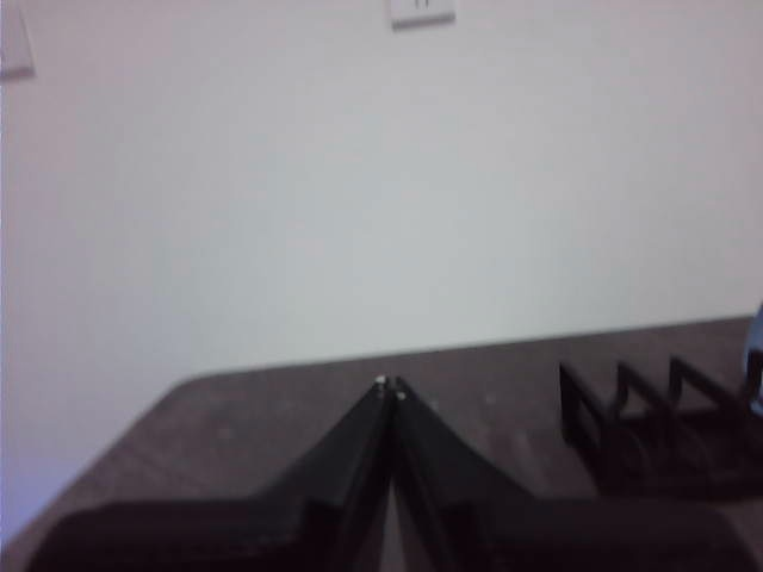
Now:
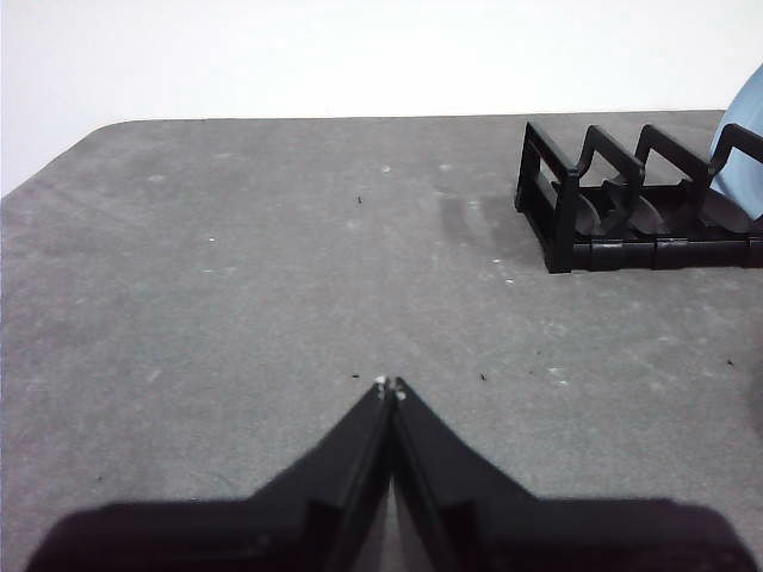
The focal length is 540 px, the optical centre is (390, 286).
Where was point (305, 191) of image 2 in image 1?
hidden
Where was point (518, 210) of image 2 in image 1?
[566, 444]
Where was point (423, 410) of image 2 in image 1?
on the gripper
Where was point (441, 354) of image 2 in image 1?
out of view
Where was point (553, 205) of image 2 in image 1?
[597, 442]
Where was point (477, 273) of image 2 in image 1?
hidden
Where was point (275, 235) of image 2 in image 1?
hidden
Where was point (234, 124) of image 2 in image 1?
[294, 370]
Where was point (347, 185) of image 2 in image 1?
hidden
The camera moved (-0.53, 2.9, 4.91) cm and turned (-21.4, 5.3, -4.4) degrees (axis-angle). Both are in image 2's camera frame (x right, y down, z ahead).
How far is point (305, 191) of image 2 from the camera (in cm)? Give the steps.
Match in image 1: hidden, so can't triangulate
Depth by eye ≈ 53.6 cm
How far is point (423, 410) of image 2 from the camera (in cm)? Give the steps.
Match in image 1: it moves with the camera, so can't triangulate
Depth by eye ≈ 11.1 cm
